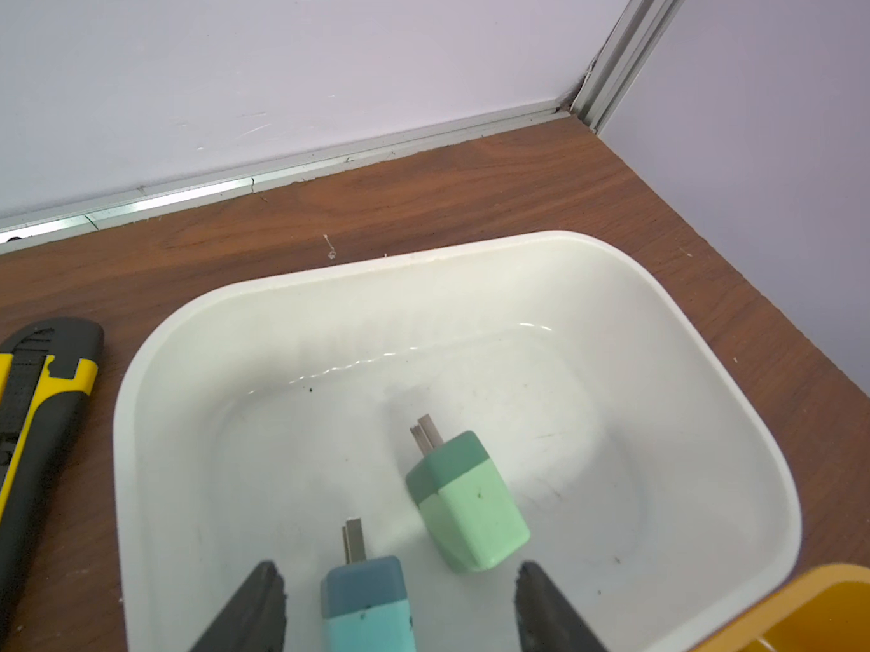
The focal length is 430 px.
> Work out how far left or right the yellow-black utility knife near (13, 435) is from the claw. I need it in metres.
0.150 metres to the left
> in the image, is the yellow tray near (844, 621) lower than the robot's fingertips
Yes
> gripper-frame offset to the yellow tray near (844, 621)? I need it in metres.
0.187 metres to the right, then 0.093 metres down, then 0.044 metres forward
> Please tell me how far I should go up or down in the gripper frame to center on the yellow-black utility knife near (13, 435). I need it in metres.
0.023 metres down
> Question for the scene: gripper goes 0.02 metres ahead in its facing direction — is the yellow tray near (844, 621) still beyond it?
Yes
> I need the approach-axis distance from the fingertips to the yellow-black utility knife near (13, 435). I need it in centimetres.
About 7.1 centimetres
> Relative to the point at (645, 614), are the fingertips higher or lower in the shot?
Higher
